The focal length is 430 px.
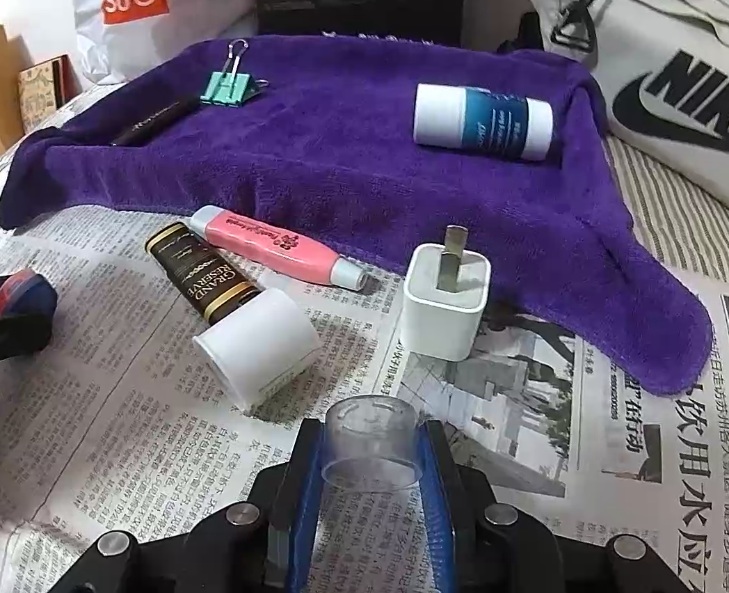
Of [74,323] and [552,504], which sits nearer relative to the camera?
[552,504]

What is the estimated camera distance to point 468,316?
0.126m

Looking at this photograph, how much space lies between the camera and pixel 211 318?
0.148m

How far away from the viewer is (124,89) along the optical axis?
269 mm

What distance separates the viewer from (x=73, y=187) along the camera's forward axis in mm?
214

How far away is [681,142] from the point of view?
219 millimetres

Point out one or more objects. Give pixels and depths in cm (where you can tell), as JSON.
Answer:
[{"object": "newspaper-covered bed", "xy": [711, 477], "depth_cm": 10.4}, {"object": "clear cap", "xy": [372, 443]}]

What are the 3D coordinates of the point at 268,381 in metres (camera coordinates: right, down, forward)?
(-0.028, 0.025, 0.121)

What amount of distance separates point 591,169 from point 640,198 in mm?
78

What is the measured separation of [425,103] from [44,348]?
221mm

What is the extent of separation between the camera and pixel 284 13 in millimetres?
360

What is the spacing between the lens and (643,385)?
0.130 m

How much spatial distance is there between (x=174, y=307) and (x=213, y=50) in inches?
11.38

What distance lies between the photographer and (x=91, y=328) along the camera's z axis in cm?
15.7

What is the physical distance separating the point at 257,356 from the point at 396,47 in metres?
0.279

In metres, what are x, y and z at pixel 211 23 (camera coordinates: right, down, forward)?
(-0.157, -0.284, 0.356)

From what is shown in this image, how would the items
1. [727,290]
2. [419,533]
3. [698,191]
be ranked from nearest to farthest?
[419,533], [727,290], [698,191]

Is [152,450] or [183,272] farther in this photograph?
[183,272]
